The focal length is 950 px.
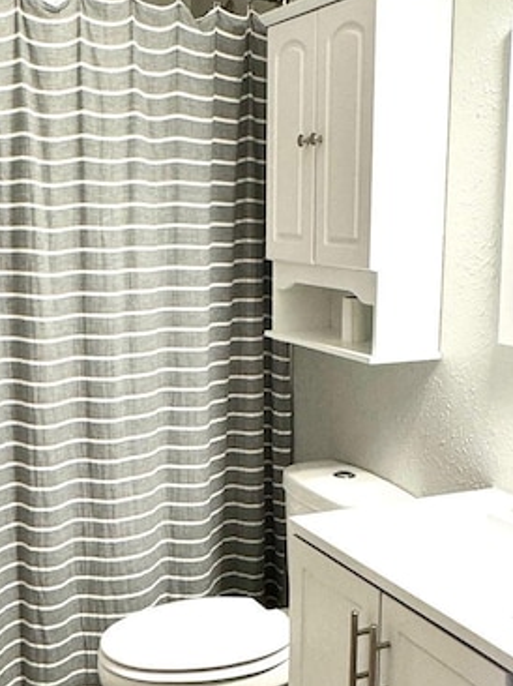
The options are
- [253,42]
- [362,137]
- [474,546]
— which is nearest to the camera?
[474,546]

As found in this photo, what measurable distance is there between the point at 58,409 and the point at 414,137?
108 cm

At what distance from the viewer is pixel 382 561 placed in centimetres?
152

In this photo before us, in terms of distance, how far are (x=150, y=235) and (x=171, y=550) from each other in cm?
86

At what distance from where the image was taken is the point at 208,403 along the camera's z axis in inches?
103

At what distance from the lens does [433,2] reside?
206cm

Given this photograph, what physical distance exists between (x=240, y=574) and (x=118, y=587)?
0.41 m

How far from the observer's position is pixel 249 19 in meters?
2.60

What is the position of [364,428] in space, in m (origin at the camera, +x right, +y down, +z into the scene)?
(0.28, 0.23, 2.50)

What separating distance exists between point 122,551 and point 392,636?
3.94ft

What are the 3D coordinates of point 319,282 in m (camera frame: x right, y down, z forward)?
(0.15, -0.14, 2.31)

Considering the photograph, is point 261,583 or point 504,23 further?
point 261,583

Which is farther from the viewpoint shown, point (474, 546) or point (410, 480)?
point (410, 480)

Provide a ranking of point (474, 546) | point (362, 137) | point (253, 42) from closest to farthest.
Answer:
point (474, 546)
point (362, 137)
point (253, 42)

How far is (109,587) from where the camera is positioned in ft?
8.24

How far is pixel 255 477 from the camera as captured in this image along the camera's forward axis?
8.96 feet

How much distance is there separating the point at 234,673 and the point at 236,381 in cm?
93

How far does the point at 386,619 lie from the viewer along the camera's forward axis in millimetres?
1470

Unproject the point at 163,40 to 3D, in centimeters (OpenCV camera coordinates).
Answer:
(-24, -76, 247)

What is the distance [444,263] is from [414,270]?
0.26 feet

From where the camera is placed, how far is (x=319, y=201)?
88.1 inches

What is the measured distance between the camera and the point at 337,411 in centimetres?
262
